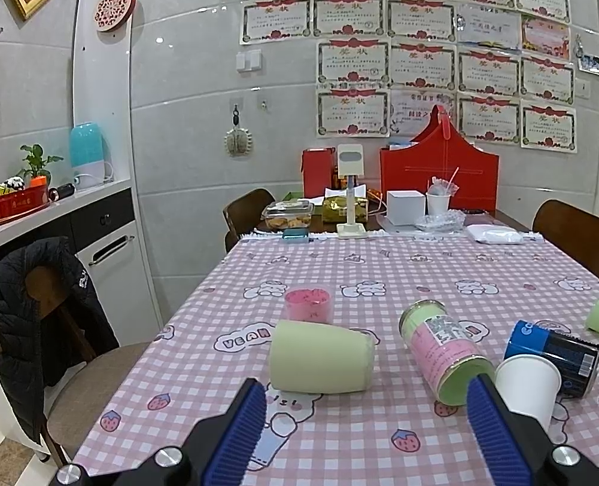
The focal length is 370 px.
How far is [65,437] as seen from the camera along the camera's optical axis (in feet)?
2.320

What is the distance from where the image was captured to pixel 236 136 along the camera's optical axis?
145.1cm

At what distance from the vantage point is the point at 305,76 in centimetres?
134.2

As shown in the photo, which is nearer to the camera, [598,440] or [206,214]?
[598,440]

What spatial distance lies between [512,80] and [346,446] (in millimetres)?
1485

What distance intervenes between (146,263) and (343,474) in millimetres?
1585

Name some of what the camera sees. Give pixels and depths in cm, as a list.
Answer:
- cup (529, 388): 26.5 cm

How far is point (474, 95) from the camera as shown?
125.9cm

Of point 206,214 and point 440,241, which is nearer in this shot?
point 440,241

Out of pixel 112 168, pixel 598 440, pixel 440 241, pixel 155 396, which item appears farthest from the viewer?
pixel 112 168

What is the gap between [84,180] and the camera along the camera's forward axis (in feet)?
4.548

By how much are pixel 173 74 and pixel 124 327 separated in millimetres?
1080

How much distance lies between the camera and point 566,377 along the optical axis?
297 mm

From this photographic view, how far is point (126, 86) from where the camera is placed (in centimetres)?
141.5

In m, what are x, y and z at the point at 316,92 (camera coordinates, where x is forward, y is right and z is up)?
(1.355, 0.046, 0.586)

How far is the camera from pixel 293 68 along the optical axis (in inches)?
52.63

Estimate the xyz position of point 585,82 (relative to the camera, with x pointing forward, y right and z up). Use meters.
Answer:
(1.134, 1.182, 0.765)

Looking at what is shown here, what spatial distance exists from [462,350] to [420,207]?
743mm
